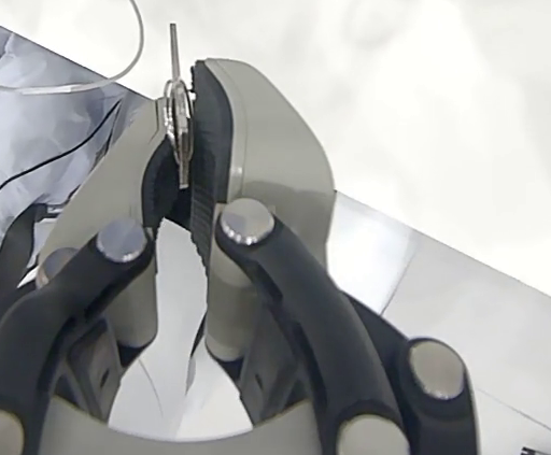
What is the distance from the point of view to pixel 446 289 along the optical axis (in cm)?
128.5

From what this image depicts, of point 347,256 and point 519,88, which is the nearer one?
point 519,88

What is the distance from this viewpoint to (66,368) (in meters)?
0.071

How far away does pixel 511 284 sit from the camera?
122.0 cm

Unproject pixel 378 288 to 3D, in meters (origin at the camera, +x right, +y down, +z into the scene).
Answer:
(0.165, 0.099, 0.935)

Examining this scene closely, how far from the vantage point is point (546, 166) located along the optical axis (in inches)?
18.04

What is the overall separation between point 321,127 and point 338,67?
0.214ft

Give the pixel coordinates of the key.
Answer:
(175,69)

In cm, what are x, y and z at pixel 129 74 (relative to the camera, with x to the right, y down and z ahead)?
(-16.8, -16.9, 55.7)

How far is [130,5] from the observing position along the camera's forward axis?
0.507 metres

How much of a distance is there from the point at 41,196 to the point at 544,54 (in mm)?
730

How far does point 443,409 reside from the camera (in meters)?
0.077

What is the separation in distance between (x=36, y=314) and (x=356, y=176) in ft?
1.547

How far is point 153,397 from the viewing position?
1.676ft

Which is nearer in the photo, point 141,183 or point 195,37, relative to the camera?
point 141,183

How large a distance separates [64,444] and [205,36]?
0.488 metres

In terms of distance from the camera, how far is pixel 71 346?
73mm
